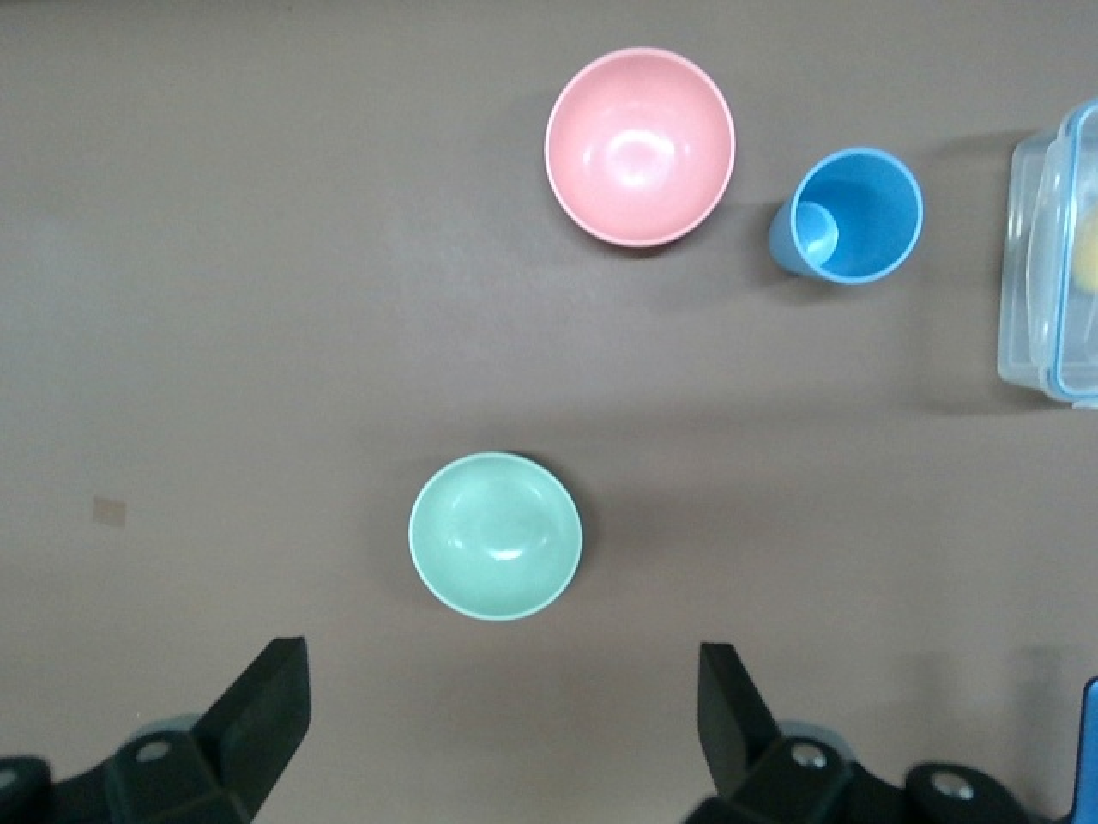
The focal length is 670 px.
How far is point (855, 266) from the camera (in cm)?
47.4
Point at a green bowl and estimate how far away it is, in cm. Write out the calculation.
Location: (493, 524)
Edge pixels: (409, 537), (580, 537)
Apparent span = 580 - 409 = 171 px
Actual span ≈ 13.7 cm
Depth = focal length · actual span / apparent span = 670 · 13.7 / 171 = 53.7 cm
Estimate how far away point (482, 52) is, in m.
0.52
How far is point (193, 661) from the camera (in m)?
0.60
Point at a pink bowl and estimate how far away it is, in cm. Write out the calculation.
Location: (642, 133)
Edge pixels: (571, 216), (709, 77)
Apparent span = √((709 - 571)² + (216 - 77)²) = 196 px
Actual span ≈ 13.5 cm
Depth = focal length · actual span / apparent span = 670 · 13.5 / 196 = 46.1 cm
